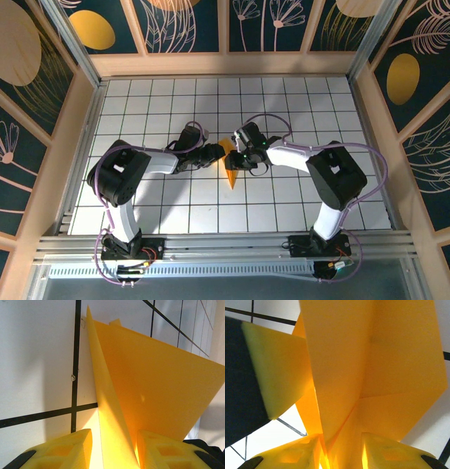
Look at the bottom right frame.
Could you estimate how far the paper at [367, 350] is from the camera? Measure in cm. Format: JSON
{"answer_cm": 9.7}

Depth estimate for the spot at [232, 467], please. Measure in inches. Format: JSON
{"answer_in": 9.5}

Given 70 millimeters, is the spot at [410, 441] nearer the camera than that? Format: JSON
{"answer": false}

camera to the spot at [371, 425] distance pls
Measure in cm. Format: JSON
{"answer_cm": 10.5}

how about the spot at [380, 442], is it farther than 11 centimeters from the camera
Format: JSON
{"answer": false}

